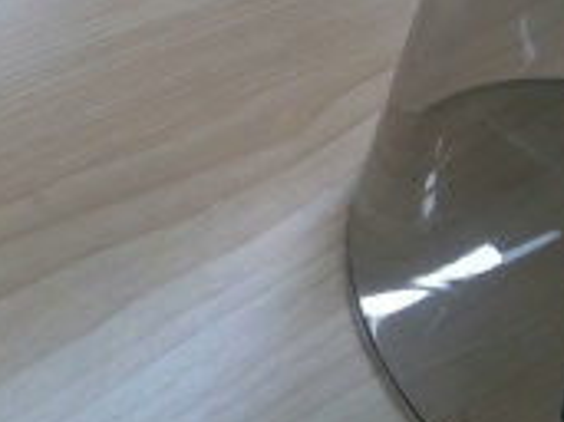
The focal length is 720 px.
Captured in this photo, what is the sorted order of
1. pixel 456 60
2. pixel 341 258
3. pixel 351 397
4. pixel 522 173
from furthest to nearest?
pixel 456 60, pixel 522 173, pixel 341 258, pixel 351 397

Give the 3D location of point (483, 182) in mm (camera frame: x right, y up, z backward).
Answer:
(54, 7, -212)

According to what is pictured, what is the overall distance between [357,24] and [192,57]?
0.184 ft

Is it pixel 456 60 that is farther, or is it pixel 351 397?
pixel 456 60

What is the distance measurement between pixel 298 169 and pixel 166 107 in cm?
4.2

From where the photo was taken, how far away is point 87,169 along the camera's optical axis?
191mm

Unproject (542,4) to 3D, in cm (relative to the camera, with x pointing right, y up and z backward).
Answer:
(8.4, 6.7, -25.9)

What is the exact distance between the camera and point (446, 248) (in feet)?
0.645

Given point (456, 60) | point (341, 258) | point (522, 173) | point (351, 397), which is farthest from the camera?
point (456, 60)

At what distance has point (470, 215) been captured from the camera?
20.4 cm

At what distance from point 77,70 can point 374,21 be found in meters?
0.097

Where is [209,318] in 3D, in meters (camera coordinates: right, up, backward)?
(-0.018, -0.026, -0.173)

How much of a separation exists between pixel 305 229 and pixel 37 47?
0.327ft

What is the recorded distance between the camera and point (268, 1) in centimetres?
24.1

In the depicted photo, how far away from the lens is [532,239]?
0.203m

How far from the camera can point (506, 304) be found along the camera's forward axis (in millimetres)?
190

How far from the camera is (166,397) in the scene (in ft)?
0.522

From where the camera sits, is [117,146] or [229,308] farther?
[117,146]

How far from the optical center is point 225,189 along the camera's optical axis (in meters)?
0.195

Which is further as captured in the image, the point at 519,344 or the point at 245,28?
the point at 245,28

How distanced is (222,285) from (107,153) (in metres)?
0.051

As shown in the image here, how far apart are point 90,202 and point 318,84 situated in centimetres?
8.0

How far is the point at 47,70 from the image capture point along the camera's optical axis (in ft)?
0.684
